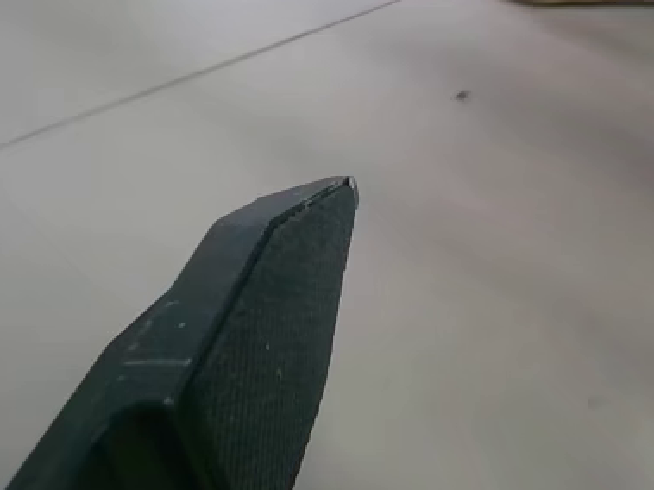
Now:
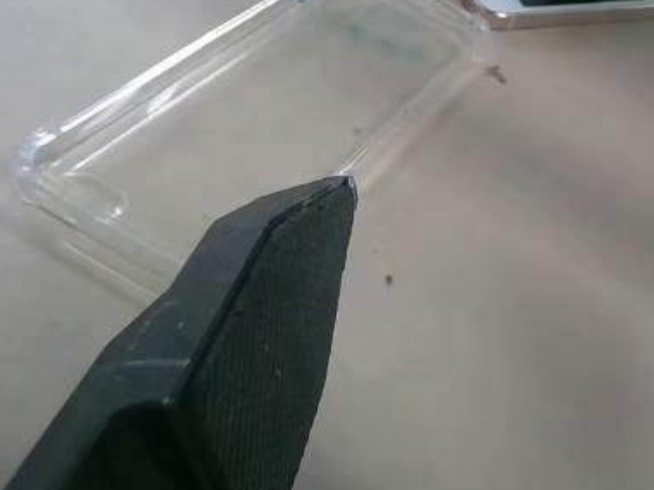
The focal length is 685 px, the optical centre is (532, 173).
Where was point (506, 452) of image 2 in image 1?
out of view
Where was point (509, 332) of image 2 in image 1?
out of view
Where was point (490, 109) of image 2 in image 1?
out of view
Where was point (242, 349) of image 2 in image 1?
on the gripper
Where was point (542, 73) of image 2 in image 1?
out of view
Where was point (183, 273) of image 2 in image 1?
on the gripper
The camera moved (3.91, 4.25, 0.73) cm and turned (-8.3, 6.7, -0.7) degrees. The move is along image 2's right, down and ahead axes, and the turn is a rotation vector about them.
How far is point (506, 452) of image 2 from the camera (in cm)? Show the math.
In image 1: out of view, so can't triangulate
Depth by eye ≈ 12.6 cm
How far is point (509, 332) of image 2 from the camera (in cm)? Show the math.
In image 1: out of view, so can't triangulate
Depth by eye ≈ 14.3 cm
